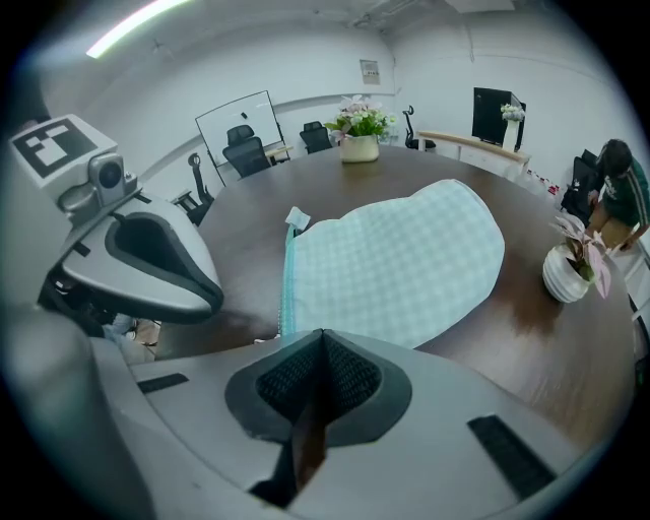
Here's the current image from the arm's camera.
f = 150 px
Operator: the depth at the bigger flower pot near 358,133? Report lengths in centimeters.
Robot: About 38.2 centimeters.
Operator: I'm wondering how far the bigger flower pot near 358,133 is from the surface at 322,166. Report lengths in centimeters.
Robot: About 15.6 centimeters.
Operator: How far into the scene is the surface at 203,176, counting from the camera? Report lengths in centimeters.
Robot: About 207.9 centimeters.
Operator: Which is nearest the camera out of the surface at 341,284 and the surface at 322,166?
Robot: The surface at 341,284.
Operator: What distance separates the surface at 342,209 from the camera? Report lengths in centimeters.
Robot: About 24.0 centimeters.
